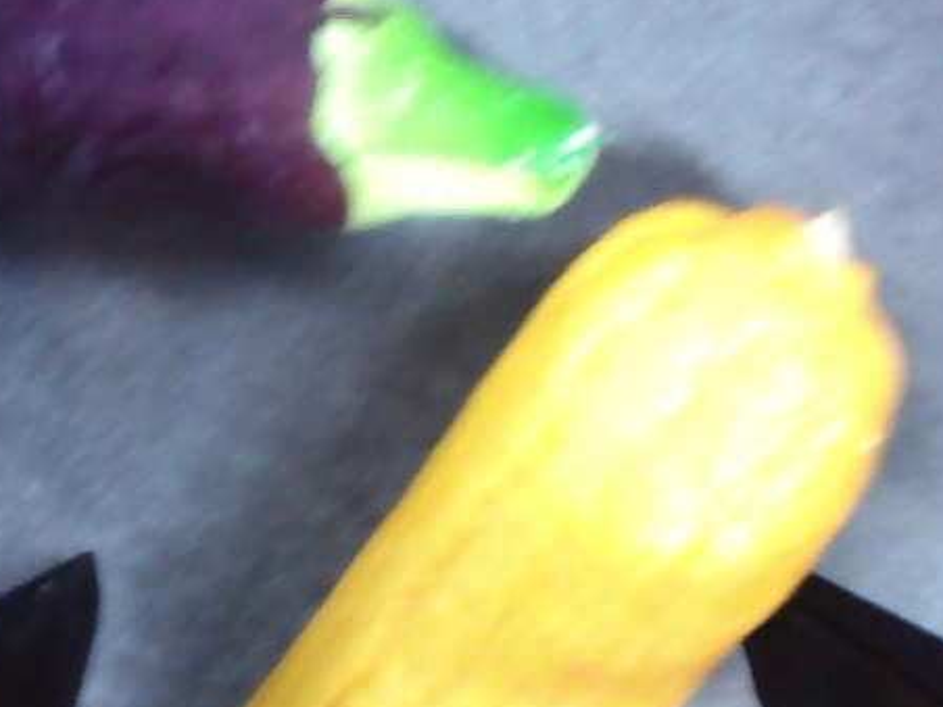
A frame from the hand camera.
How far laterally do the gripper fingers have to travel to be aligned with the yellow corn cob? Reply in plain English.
That's 0.016m to the right.

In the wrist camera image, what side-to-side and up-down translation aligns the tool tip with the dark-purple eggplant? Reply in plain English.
0.045m to the left and 0.067m up in the tool frame.

